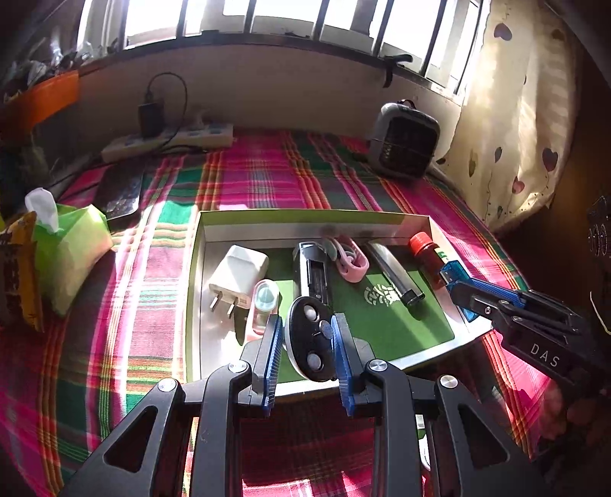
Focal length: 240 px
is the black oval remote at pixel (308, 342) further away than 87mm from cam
Yes
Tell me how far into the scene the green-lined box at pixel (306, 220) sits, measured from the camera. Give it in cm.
About 20.9cm.
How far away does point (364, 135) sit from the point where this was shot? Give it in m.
The camera is 0.497m from point (364, 135).
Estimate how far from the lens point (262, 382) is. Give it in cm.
I'd estimate 7.3cm.
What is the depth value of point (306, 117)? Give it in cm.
I'd say 44.6cm.
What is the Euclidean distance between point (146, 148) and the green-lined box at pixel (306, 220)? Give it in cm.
Roughly 31.7cm in a straight line.
